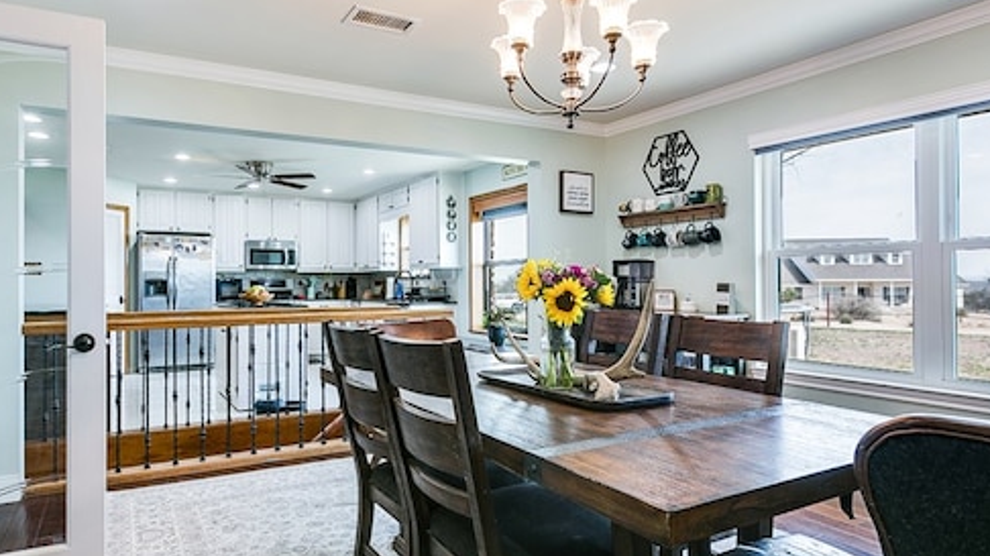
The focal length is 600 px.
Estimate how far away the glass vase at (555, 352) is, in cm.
199.0
